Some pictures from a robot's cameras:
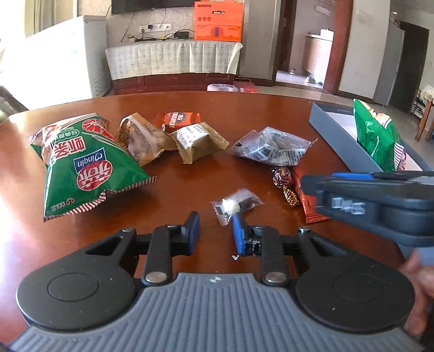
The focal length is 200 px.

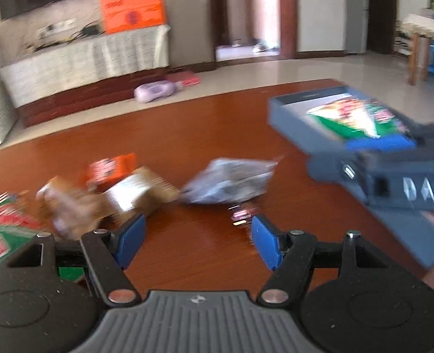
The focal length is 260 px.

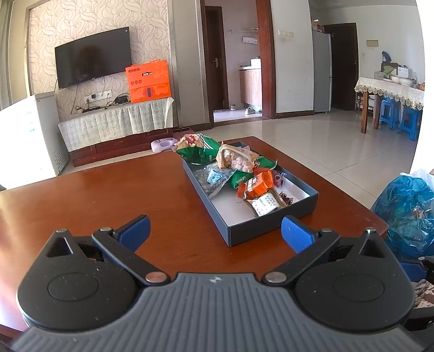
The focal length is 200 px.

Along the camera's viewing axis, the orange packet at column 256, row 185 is 0.36 meters out.
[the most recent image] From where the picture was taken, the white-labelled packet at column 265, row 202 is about 0.34 meters away.
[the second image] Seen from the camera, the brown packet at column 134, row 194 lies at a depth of 0.23 meters.
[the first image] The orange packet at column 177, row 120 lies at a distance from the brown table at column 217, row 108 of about 0.12 meters.
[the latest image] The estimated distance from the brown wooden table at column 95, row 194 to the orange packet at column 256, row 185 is 0.39 meters.
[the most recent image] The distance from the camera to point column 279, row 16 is 2.17 meters.
